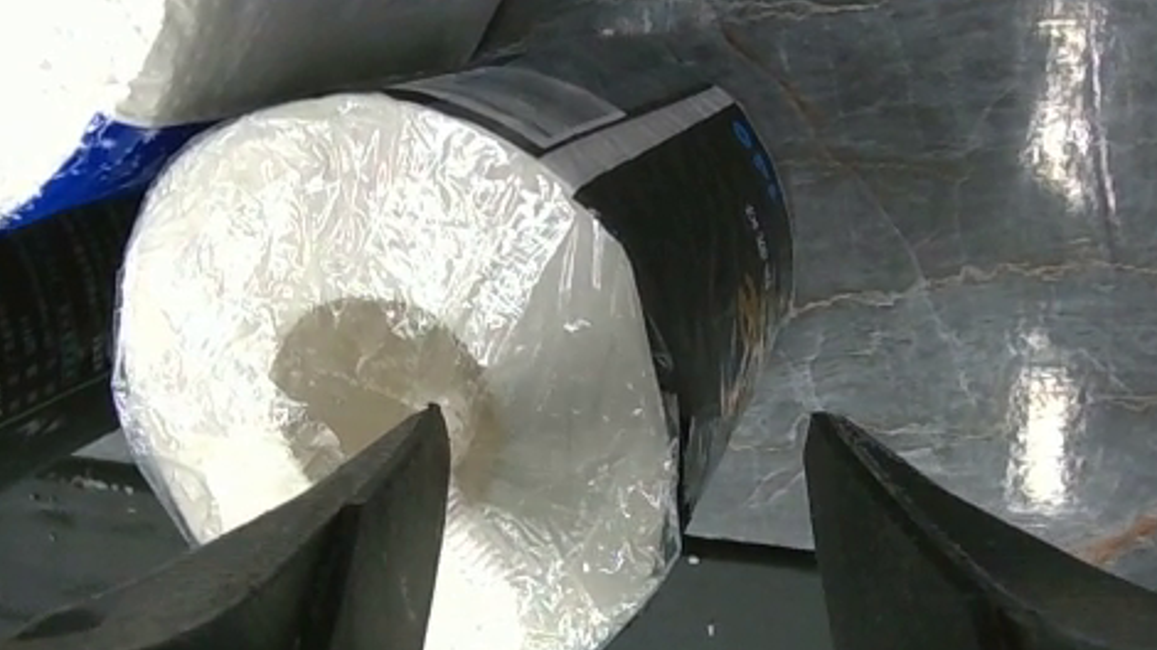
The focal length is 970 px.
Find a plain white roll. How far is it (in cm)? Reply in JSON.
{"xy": [350, 262], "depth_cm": 14.0}
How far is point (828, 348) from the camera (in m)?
0.23
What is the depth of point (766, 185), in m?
0.20
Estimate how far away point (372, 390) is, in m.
0.15
